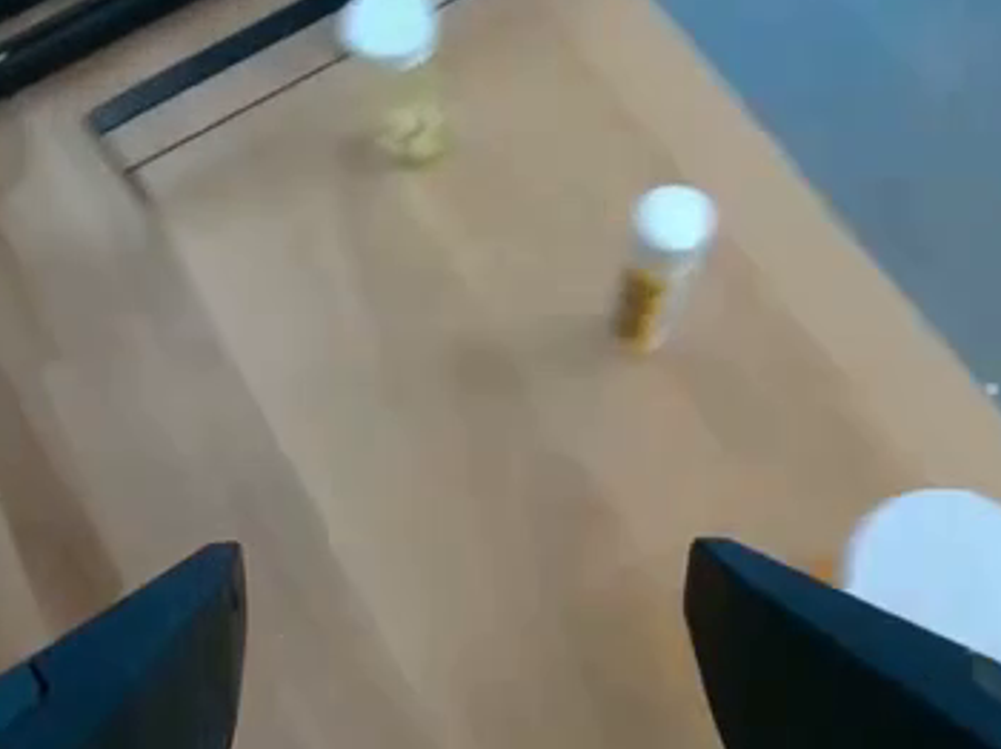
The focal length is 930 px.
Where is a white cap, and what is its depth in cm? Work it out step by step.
Pixel: (384, 27)
Opposite edges: (338, 25), (436, 25)
Apparent size = 436 - 338 = 98 px
Physical size ≈ 2.9 cm
Depth = focal length × physical size / apparent size = 930 × 2.9 / 98 = 27.5 cm
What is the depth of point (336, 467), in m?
0.292
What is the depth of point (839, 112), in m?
1.389
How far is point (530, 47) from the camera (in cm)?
33.0
